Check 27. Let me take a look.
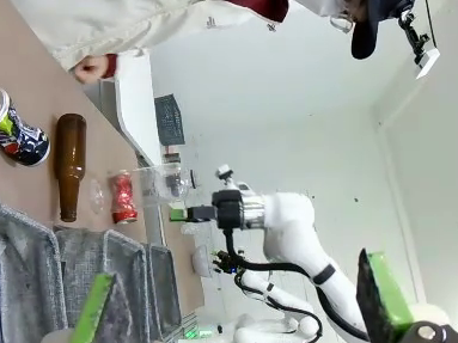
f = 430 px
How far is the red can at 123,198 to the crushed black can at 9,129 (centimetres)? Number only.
54
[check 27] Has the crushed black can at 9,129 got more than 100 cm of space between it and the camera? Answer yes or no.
No.
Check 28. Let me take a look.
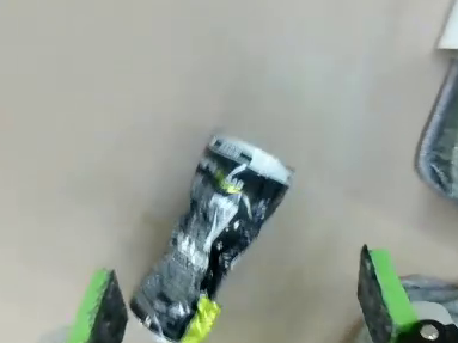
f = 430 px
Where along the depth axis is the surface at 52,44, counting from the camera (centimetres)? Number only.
29
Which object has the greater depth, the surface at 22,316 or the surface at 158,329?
surface at 22,316
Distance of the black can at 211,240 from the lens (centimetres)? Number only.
25
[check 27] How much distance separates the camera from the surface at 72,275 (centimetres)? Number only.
53
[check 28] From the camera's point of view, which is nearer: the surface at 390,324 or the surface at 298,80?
surface at 390,324
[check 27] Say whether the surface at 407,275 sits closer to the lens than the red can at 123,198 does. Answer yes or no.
No.
